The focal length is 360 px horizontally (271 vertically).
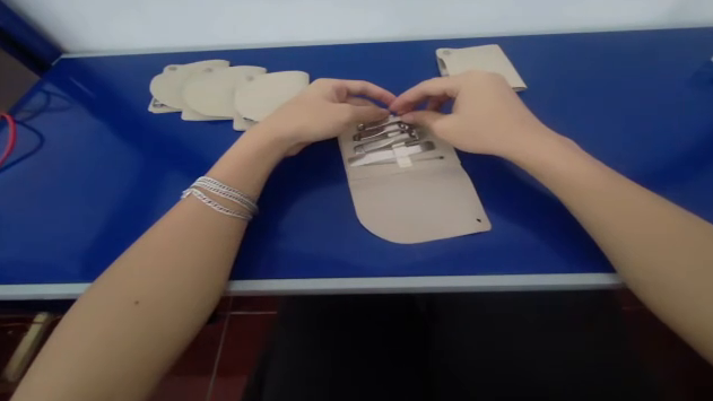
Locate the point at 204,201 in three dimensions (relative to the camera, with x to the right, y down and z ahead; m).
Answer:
(-0.104, 0.000, 0.251)

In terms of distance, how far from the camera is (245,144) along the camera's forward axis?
0.269 m

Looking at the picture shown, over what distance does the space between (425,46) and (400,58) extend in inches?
1.45

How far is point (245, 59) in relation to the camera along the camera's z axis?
46.8cm

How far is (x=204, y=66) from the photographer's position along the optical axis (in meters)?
0.404

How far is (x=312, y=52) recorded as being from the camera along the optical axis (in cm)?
45.6

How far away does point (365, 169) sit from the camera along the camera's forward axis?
319 mm

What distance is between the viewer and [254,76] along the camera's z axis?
15.26 inches

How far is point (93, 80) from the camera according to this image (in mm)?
507

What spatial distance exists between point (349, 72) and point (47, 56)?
398mm

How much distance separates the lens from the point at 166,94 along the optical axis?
1.259 ft

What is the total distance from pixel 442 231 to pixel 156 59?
1.643 feet

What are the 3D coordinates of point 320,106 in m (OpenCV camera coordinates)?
(-0.029, -0.100, 0.275)

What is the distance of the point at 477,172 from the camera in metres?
0.301

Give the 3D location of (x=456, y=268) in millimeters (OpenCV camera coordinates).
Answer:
(73, 65, 271)
